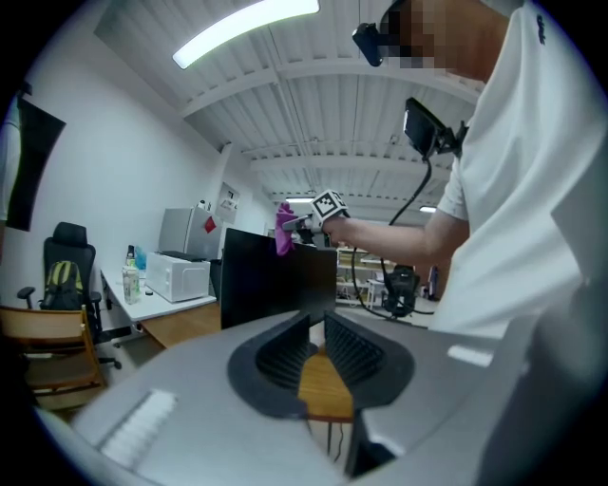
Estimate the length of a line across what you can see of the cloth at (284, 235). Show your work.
Actual span ≈ 17.0 cm
Edges: (283, 256), (287, 203)
Apparent span = sqrt((287 - 283)^2 + (256 - 203)^2) = 53 px
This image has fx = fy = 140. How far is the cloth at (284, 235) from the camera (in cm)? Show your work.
Distance from the camera = focal length * actual span / apparent span = 140 * 17.0 / 53 = 44.9 cm
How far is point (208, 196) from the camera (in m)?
1.771
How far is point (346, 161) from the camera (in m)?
1.981
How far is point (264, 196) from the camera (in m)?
3.390
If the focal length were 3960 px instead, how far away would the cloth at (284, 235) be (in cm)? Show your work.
Distance from the camera = focal length * actual span / apparent span = 3960 * 17.0 / 53 = 1270.2 cm
